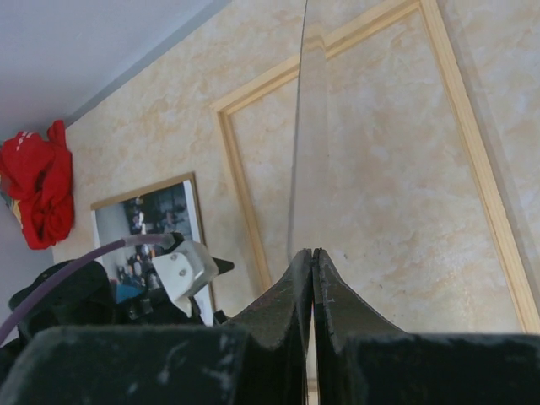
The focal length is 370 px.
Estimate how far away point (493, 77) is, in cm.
36.9
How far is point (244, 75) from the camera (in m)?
0.528
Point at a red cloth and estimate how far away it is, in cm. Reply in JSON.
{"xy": [32, 162], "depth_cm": 73.5}
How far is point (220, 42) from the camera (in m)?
0.548
